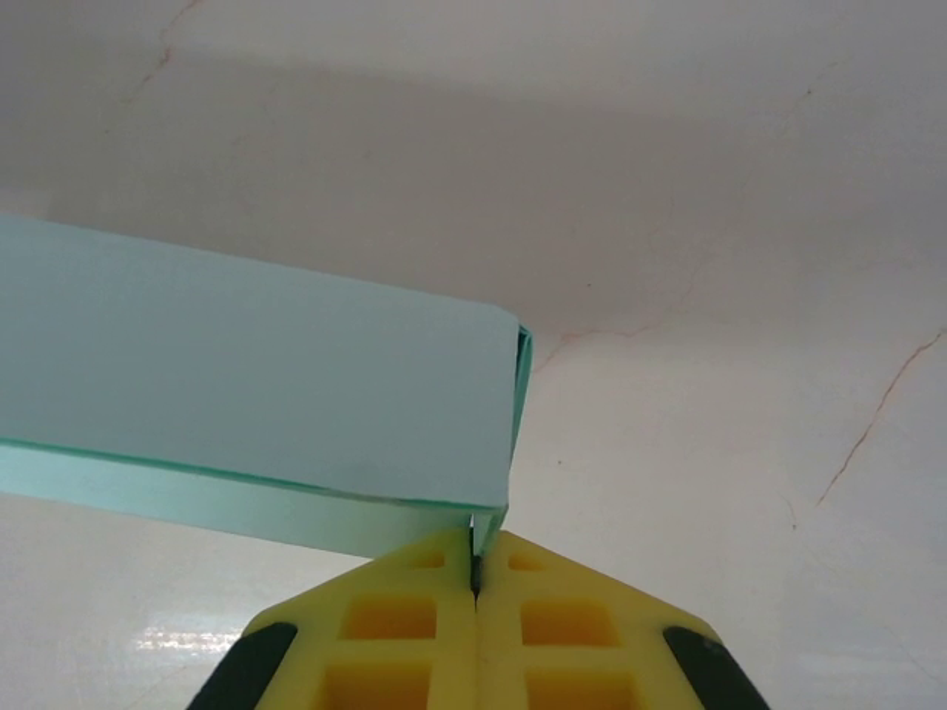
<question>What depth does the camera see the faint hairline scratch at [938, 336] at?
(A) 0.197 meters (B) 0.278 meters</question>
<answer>A</answer>
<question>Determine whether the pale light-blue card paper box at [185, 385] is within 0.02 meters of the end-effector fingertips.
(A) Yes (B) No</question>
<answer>B</answer>
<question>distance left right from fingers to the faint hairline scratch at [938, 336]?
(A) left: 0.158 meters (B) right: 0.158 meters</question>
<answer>B</answer>
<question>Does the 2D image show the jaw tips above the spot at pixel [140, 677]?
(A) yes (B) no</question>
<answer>A</answer>
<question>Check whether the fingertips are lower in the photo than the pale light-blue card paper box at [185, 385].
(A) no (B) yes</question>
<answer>B</answer>
